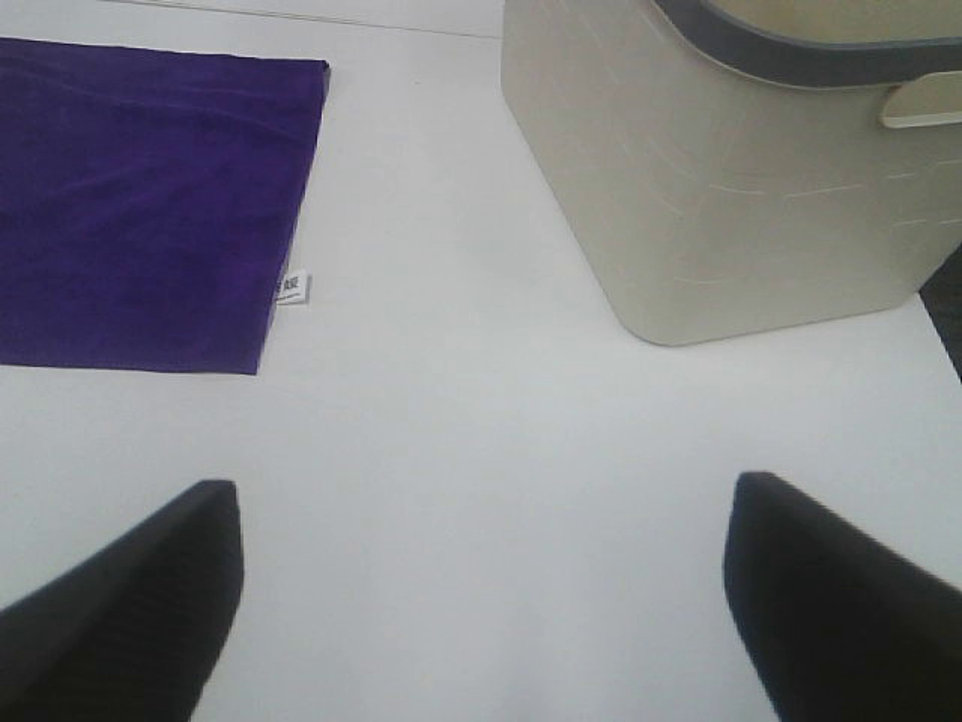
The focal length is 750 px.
How far sideways must you move the gripper to be aligned with the tag?
left by 10.8 cm
What is the projected distance from the fingertips to the tag along the approach direction?
~34.7 cm
